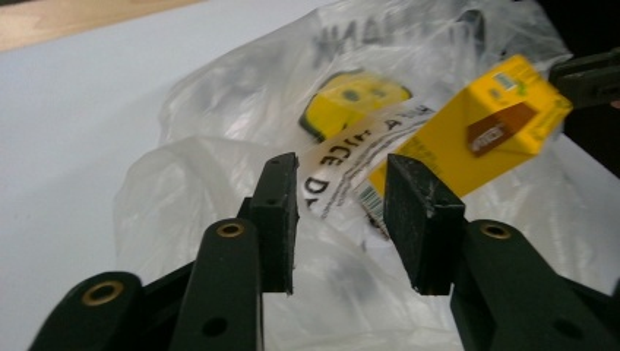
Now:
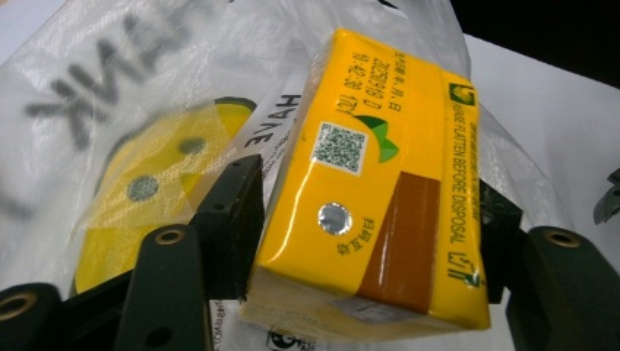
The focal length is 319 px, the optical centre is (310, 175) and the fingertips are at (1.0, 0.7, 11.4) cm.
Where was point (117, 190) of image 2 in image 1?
[337, 90]
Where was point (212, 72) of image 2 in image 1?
[397, 67]
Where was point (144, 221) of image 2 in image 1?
[352, 109]
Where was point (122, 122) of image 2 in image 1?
[340, 64]
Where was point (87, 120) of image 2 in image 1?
[325, 55]
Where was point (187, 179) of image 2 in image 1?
[375, 103]
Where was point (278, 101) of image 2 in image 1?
[418, 107]
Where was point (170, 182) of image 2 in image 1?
[366, 100]
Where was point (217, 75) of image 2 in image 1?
[398, 70]
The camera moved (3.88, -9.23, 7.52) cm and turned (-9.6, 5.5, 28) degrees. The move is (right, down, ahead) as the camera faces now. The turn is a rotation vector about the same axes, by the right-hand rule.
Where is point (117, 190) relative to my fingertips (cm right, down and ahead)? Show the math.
Match in image 1: (337, 90)
Lens distortion: small
Corrected for the turn = (337, 90) rotated by (9.6, -5.5, -28) degrees = (249, 36)
Parallax in y = 36 − 190 = -154 px
Pixels from centre = 36 − 175 = -139 px
Depth = (focal length × move down − pixels from centre × move ahead) ÷ parallax = (319 × (-9.23) − (-139) × 7.52) ÷ (-154) = (-2944.37 − (-1045.28)) ÷ (-154) = -1899.09 ÷ (-154) = 12.3 cm
Right of the camera = (x − centre x) × depth ÷ focal length = (117 − 310) × 12.3 ÷ 319 = -7.4 cm
Down from the camera = (y − centre y) × depth ÷ focal length = (190 − 175) × 12.3 ÷ 319 = 0.6 cm
Offset = (right, down, depth) − fingertips = (-7.4, 0.6, 12.3) − (1.0, 0.7, 11.4) = (-8.4, -0.1, 0.9) cm
If I closed now, would that point be between the fingertips? no
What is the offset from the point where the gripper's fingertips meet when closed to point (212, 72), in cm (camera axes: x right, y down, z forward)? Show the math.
Match in image 1: (397, 67)
Lens distortion: small
Corrected for the turn = (397, 67) rotated by (9.6, -5.5, -28) degrees = (294, -17)
Parallax in y = -17 − 72 = -89 px
Pixels from centre = -17 − 175 = -192 px
Depth = (focal length × move down − pixels from centre × move ahead) ÷ parallax = (319 × (-9.23) − (-192) × 7.52) ÷ (-89) = (-2944.37 − (-1443.84)) ÷ (-89) = -1500.53 ÷ (-89) = 16.9 cm
Right of the camera = (x − centre x) × depth ÷ focal length = (212 − 310) × 16.9 ÷ 319 = -5.2 cm
Down from the camera = (y − centre y) × depth ÷ focal length = (72 − 175) × 16.9 ÷ 319 = -5.5 cm
Offset = (right, down, depth) − fingertips = (-5.2, -5.5, 16.9) − (1.0, 0.7, 11.4) = (-6.2, -6.2, 5.5) cm
If I closed now, would that point be between the fingertips? no
